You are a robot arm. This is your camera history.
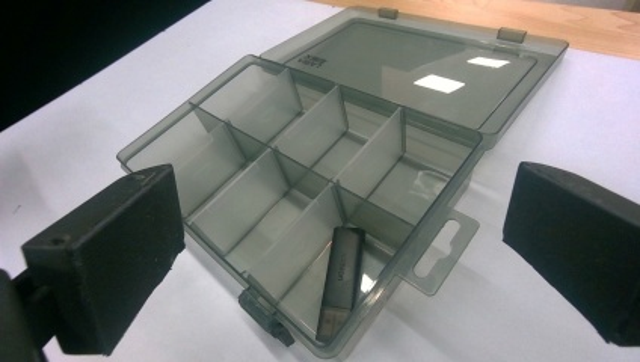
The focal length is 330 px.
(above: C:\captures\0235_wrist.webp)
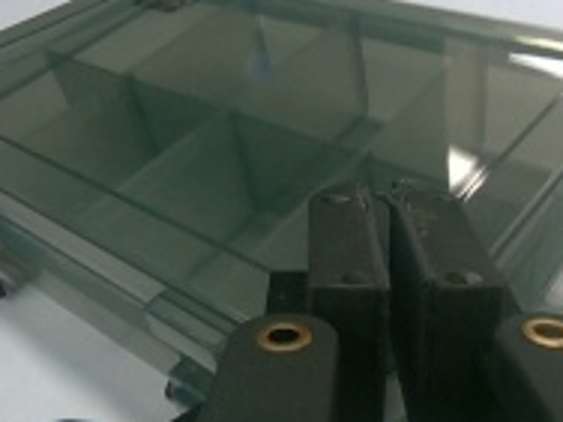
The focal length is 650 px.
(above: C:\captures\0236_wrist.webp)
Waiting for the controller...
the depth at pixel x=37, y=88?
0.237 m.

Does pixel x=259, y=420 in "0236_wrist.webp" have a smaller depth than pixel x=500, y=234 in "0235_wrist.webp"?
Yes.

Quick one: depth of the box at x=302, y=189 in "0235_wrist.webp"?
0.209 m.

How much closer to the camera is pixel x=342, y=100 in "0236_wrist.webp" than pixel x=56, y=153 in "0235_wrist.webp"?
0.113 m.

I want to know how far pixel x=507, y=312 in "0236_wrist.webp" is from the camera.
0.075 m.

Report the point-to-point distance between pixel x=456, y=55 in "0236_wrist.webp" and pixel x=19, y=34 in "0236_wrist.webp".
0.156 m.

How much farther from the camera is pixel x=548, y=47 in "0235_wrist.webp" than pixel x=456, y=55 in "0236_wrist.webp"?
0.046 m.

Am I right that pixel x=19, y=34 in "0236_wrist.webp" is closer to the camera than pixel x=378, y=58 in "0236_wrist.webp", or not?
No.

